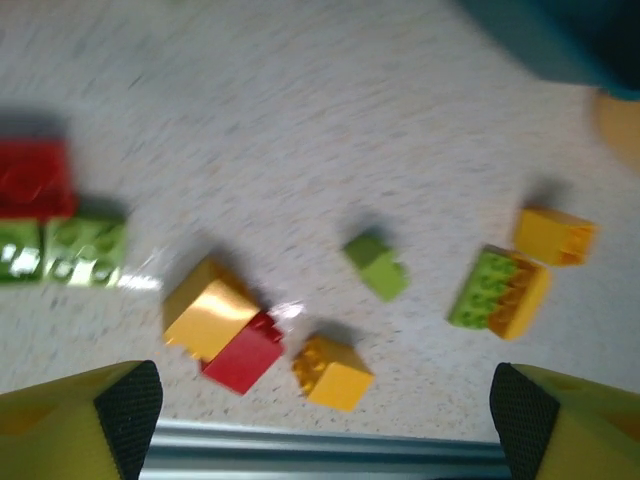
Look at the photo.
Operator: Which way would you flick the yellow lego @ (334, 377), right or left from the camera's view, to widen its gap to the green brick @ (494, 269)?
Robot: Left.
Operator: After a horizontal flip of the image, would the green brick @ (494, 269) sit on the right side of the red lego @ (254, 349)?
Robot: No.
